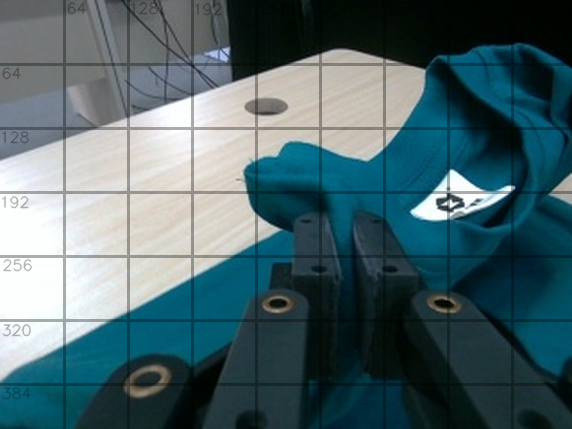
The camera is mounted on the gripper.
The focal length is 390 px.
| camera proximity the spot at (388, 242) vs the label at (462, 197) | The spot at (388, 242). |
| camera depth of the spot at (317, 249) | 85mm. |
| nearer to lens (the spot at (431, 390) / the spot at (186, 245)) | The spot at (431, 390). |
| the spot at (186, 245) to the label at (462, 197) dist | 186mm. |
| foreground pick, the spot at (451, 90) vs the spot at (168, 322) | The spot at (451, 90). |
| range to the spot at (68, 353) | 200mm. |
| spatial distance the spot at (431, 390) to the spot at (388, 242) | 34mm. |
